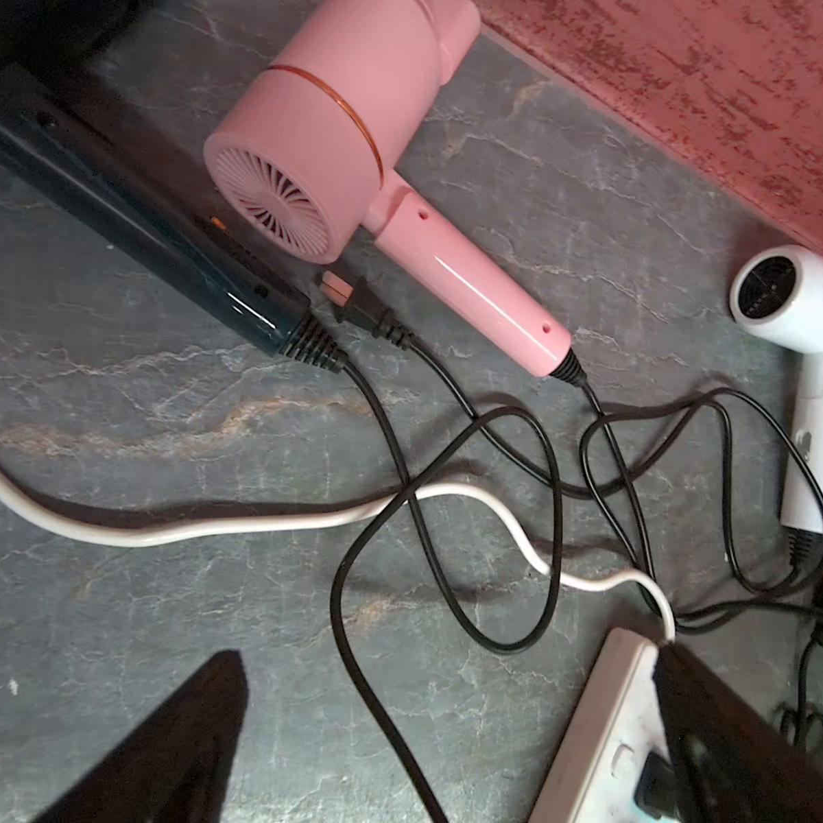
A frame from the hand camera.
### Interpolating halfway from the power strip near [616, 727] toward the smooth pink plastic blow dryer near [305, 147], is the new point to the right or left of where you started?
Left

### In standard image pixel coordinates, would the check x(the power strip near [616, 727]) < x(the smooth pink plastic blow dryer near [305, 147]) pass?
No

